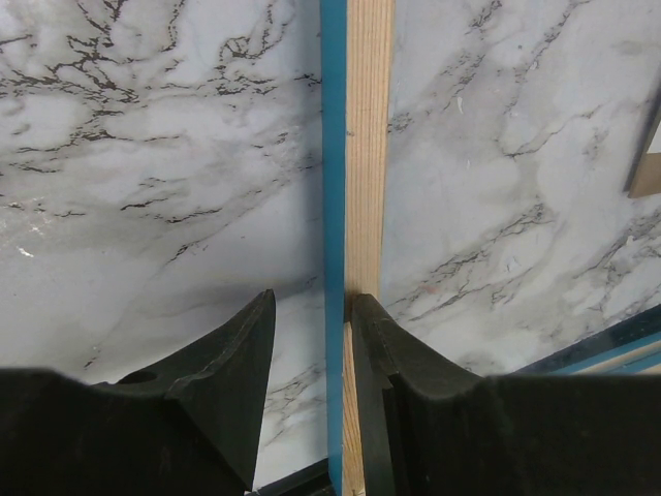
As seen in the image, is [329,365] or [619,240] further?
[619,240]

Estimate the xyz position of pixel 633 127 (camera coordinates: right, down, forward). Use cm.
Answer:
(14.8, -6.2, 19.8)

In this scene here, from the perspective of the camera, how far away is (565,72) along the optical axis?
167 millimetres

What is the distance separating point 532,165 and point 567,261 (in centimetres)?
7.5

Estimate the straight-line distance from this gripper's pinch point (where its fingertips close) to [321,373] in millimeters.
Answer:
55

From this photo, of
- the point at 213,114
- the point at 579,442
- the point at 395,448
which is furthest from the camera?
the point at 213,114

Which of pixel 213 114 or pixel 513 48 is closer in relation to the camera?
pixel 213 114

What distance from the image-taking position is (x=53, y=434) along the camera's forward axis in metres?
0.035

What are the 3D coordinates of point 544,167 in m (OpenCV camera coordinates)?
(0.098, -0.039, 0.186)

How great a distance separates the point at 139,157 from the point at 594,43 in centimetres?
18.2

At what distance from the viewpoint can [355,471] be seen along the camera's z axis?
0.199m

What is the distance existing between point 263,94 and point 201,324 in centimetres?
8.6

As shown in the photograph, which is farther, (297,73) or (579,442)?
(297,73)

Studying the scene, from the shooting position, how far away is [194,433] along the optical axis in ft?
0.201

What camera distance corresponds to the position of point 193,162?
0.126 m

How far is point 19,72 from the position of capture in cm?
10.0

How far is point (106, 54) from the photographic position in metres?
0.105

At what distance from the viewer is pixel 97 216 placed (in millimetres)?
122

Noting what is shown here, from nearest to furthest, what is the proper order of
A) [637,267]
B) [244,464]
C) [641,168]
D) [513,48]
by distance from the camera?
[244,464] < [513,48] < [641,168] < [637,267]

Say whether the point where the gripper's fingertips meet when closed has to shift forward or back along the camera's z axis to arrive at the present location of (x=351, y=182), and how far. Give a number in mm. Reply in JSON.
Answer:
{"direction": "back", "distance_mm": 19}

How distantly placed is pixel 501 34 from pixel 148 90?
4.88 inches

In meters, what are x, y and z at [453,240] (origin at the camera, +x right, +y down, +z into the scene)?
(0.055, -0.006, 0.184)

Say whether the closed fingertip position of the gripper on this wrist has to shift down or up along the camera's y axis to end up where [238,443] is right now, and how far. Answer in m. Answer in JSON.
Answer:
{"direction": "down", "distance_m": 0.024}

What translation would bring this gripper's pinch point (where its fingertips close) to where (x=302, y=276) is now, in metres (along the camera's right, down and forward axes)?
(-0.006, -0.009, 0.011)

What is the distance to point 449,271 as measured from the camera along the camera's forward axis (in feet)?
0.630

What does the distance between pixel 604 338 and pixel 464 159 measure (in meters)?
0.209

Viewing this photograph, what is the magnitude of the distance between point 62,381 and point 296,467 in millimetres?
205
